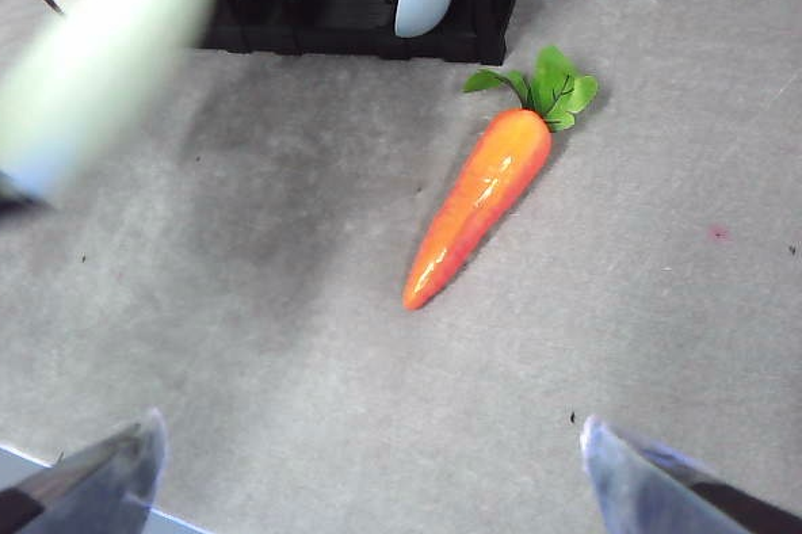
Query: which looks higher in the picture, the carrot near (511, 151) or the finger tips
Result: the carrot near (511, 151)
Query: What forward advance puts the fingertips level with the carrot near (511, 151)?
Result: approximately 0.26 metres
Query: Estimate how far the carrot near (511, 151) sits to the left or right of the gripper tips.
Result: right: 0.08 metres
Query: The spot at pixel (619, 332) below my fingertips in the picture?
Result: no
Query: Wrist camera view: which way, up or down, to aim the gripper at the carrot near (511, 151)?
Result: up
